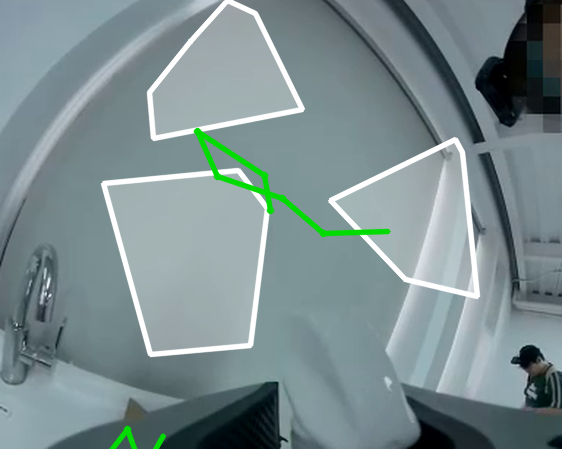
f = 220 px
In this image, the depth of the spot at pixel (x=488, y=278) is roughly 57 in.
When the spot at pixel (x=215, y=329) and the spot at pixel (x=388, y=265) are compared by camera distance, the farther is the spot at pixel (x=388, y=265).
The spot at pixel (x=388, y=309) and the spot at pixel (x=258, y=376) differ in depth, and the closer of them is the spot at pixel (x=258, y=376).
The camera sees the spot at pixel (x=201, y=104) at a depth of 26 in.
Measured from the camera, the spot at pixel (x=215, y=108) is 27 in away.
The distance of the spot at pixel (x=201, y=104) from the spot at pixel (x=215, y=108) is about 2 in.
